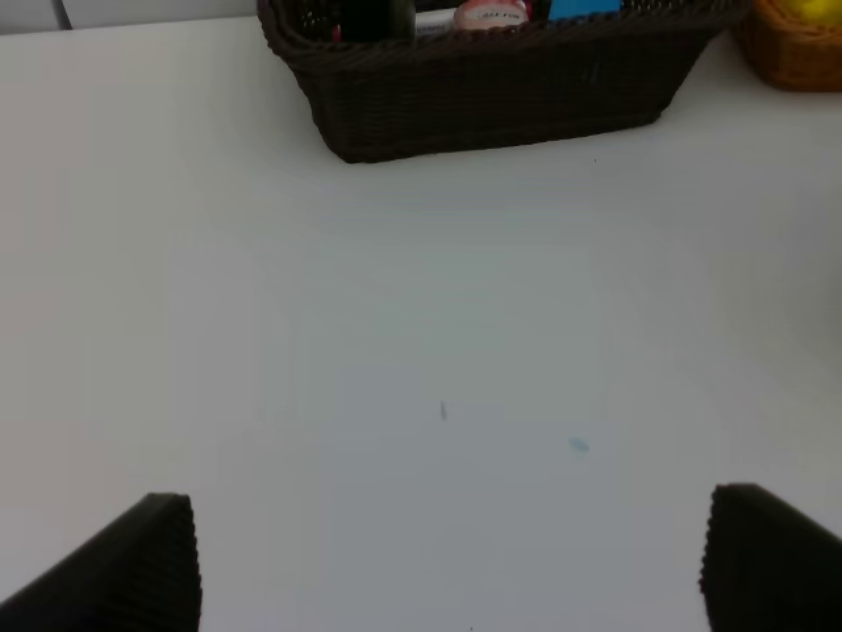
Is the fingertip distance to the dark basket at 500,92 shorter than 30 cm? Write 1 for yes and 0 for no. 0
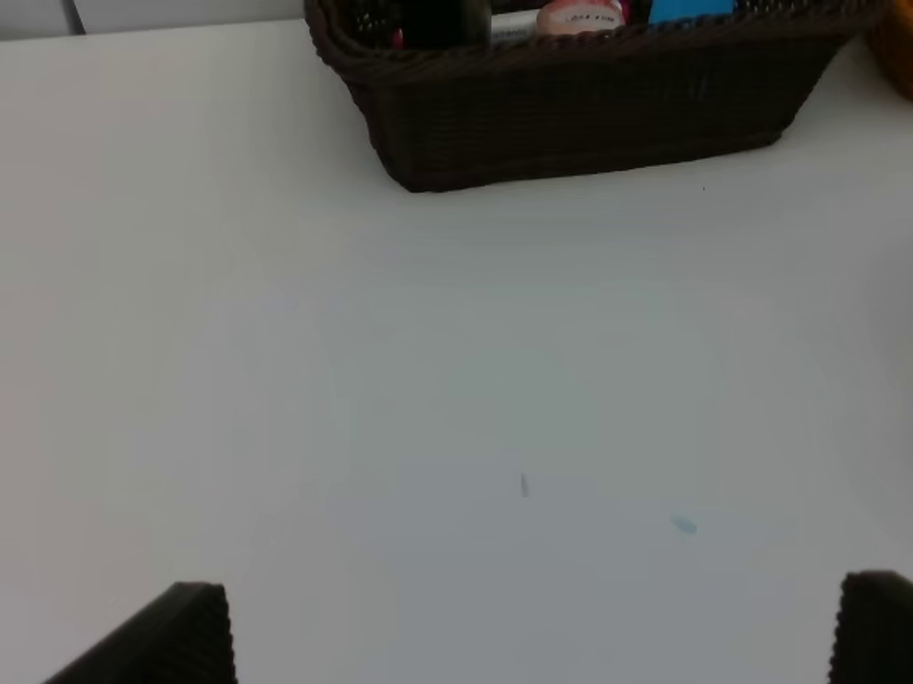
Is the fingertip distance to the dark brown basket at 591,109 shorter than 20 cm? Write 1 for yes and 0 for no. 0
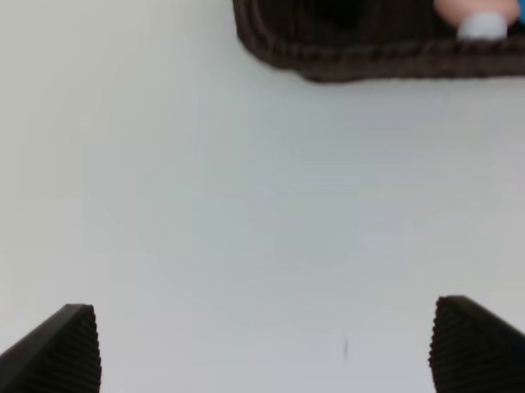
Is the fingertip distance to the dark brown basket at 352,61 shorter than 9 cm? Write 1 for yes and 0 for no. 0
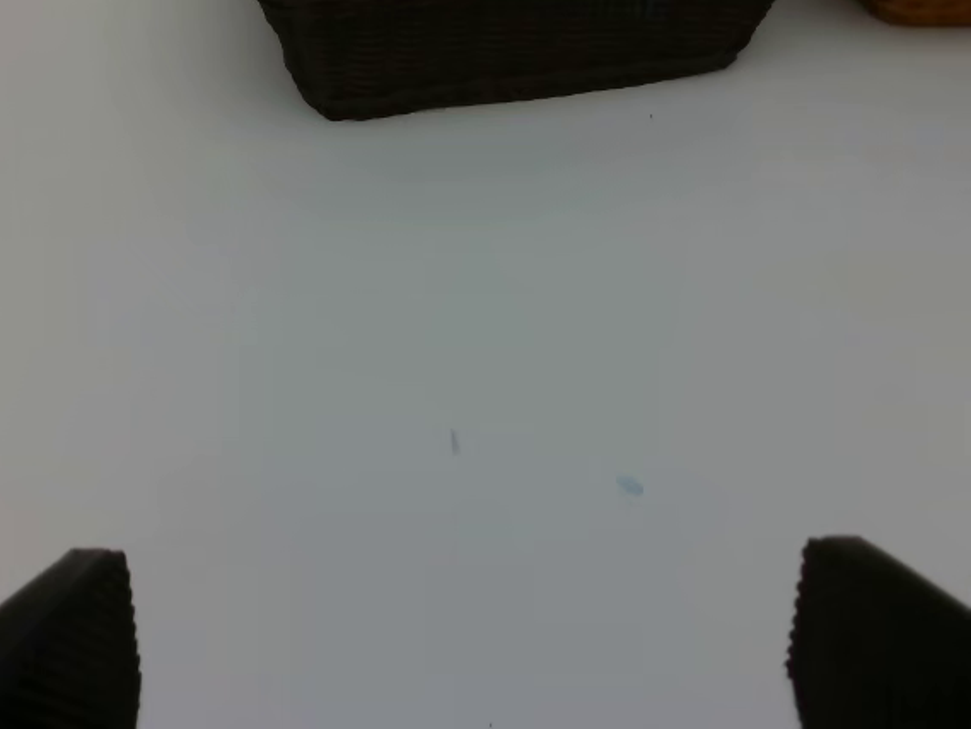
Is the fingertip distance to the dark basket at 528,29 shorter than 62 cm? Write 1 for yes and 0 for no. 1
